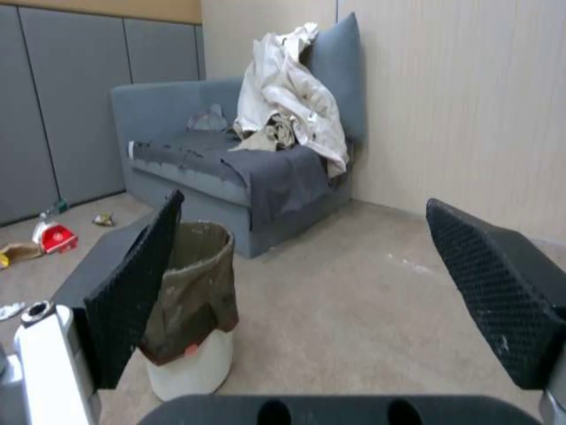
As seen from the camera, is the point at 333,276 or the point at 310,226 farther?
the point at 310,226

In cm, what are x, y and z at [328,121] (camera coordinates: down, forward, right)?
(-31.9, 128.9, 20.4)

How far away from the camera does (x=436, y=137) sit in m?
1.24

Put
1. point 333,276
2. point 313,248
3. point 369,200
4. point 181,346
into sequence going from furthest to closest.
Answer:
point 369,200
point 313,248
point 333,276
point 181,346

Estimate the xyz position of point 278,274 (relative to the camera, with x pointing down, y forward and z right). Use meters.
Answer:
(0.155, 1.027, -0.015)

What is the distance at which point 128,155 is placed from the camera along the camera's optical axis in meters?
1.81

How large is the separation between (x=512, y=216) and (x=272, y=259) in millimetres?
955

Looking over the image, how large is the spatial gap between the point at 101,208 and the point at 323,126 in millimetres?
1406

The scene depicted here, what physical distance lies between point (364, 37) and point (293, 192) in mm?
706

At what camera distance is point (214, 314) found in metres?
0.57

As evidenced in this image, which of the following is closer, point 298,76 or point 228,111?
point 298,76

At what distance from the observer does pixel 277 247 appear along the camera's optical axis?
1.20 m

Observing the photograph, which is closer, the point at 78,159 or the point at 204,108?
the point at 78,159

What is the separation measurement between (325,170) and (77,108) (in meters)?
1.55

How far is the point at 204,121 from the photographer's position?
1.94 m

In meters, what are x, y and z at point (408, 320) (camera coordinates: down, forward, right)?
(0.213, 0.780, 0.343)

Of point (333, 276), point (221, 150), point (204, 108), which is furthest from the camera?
point (204, 108)

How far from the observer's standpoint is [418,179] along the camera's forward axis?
4.377ft

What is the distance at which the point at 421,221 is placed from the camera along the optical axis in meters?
1.31

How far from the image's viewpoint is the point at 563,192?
1.01 meters

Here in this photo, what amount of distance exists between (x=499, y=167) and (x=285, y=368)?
104.0 cm

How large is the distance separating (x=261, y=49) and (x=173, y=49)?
3.002 ft

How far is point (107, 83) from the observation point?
5.979 feet
